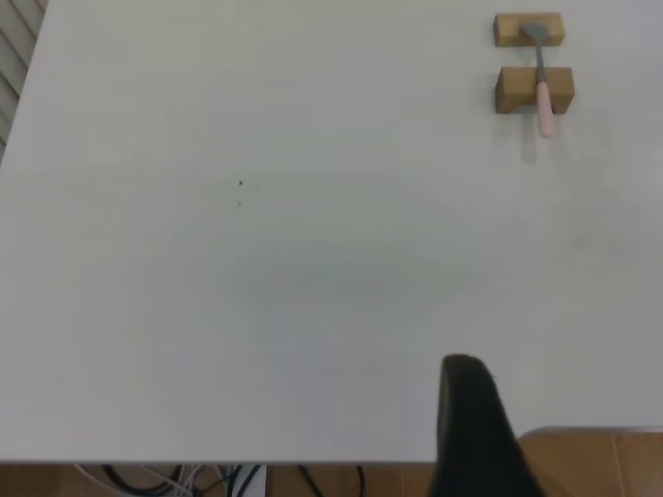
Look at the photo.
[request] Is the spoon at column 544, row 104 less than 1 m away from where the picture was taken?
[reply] yes
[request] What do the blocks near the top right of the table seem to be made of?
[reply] Wood
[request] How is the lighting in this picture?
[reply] The lighting is soft and fairly even, with a slightly dim, greyish look across the tabletop.
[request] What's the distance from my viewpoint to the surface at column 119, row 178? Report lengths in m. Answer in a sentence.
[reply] I'd estimate 0.558 m.
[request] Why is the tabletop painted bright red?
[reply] It isn't red; it's whitish-grey.
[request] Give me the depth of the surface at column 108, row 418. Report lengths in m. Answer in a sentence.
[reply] The surface at column 108, row 418 sits about 0.468 m away.
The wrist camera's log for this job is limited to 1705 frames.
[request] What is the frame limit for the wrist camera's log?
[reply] 1705 frames
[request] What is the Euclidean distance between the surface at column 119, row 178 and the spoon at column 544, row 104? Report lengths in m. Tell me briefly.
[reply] approx 0.368 m
